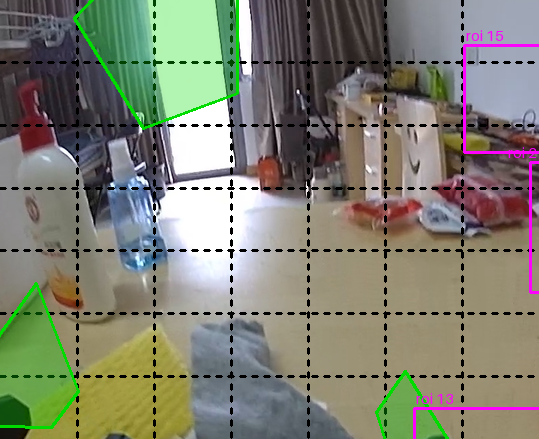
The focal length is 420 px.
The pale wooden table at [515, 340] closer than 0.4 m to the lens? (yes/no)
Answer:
Yes.
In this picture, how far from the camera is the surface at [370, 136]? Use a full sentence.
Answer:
As far as I can tell, the surface at [370, 136] is 1.78 m from the camera.
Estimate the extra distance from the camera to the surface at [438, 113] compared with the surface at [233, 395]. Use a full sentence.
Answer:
The additional distance from the camera to the surface at [438, 113], beyond the surface at [233, 395], is 0.60 m.
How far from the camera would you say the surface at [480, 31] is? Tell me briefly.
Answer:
The surface at [480, 31] is at a depth of 1.64 m.
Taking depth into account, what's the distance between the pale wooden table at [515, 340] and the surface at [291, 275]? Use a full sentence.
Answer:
The surface at [291, 275] lies at a distance from the pale wooden table at [515, 340] of about 0.19 m.
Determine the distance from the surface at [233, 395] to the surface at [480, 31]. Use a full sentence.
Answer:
Between the surface at [233, 395] and the surface at [480, 31], the distance is 2.02 m.
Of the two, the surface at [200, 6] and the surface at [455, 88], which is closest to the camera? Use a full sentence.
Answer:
Of the surface at [200, 6] and the surface at [455, 88], the lower depth value goes to the surface at [455, 88].
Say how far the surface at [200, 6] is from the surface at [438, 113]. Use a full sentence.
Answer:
The segment joining the surface at [200, 6] and the surface at [438, 113] has a length of 3.32 m.
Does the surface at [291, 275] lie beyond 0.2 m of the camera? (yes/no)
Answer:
Yes.
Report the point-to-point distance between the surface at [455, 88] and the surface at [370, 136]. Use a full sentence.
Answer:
The real-world distance between the surface at [455, 88] and the surface at [370, 136] is approximately 0.72 m.
